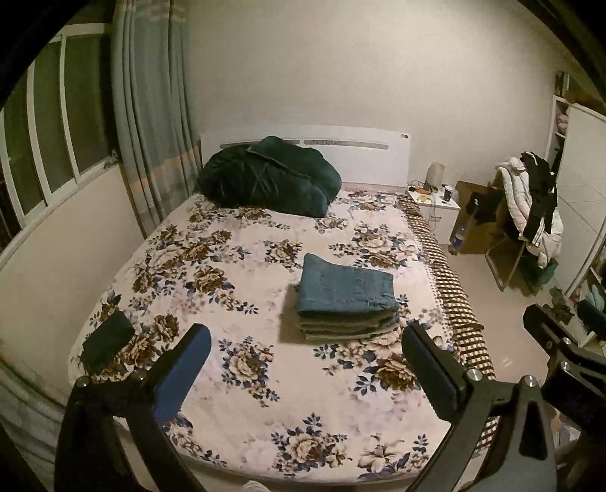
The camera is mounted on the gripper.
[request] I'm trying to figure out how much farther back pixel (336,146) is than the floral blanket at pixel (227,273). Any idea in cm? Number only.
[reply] 69
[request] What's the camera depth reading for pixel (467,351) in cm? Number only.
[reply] 64
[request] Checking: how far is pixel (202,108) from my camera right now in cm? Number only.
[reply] 156
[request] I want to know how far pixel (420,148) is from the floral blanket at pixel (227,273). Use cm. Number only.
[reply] 180
